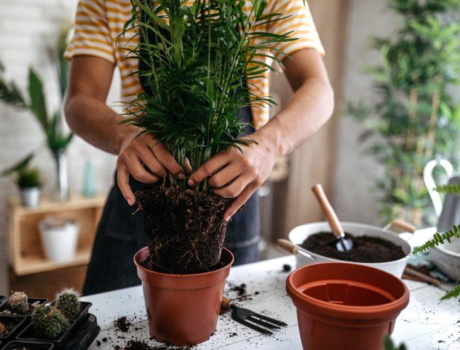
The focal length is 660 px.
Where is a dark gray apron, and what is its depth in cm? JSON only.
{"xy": [133, 238], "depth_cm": 150.3}
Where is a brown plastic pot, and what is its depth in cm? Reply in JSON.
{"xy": [183, 301], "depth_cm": 103.7}
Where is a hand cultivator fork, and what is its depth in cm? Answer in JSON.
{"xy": [252, 318], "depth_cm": 113.9}
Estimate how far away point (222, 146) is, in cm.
106.1
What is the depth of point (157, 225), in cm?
103.1
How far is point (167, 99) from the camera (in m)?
1.001
